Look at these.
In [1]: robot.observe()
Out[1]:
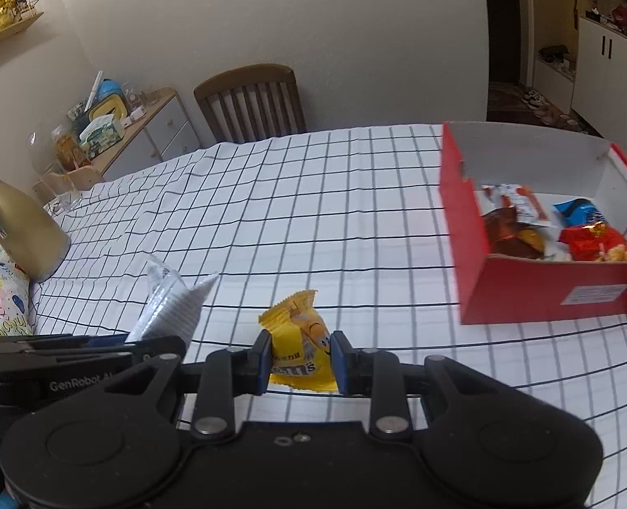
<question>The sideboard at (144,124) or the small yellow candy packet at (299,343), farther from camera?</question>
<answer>the sideboard</answer>
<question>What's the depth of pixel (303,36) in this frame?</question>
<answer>around 91.3 cm</answer>
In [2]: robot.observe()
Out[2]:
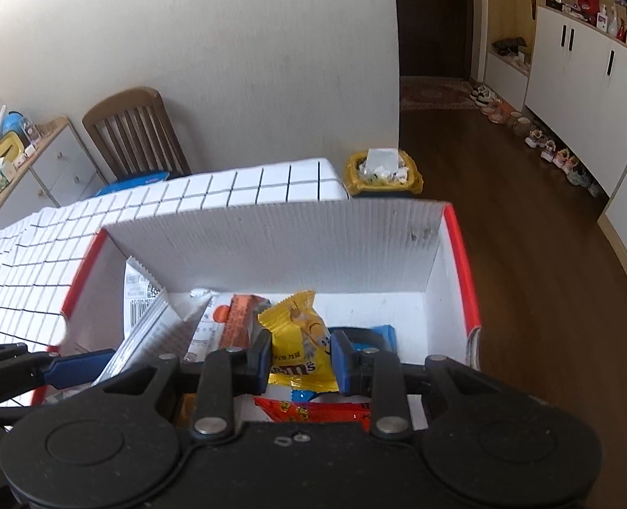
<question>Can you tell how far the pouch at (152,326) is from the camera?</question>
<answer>around 13.4 cm</answer>
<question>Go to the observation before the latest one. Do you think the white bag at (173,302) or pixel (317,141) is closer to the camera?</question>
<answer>the white bag at (173,302)</answer>
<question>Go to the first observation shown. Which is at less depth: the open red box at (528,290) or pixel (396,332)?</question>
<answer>the open red box at (528,290)</answer>
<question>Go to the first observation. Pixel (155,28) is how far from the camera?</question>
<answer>around 83.6 cm</answer>
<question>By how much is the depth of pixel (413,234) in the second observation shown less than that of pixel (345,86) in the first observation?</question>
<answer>85.8 cm</answer>
